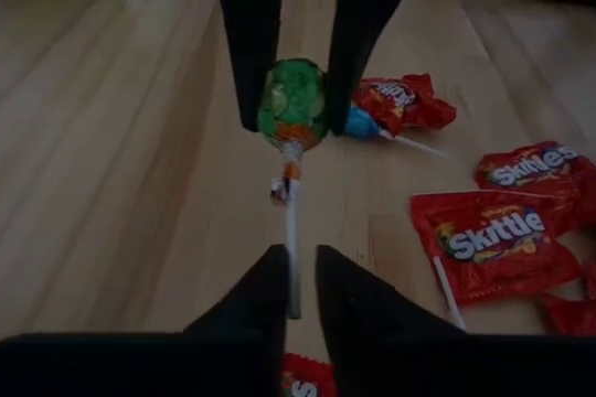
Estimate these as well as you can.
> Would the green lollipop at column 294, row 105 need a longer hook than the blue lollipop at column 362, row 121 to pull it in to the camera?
no
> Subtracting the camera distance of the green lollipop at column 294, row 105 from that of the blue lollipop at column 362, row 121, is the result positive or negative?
positive
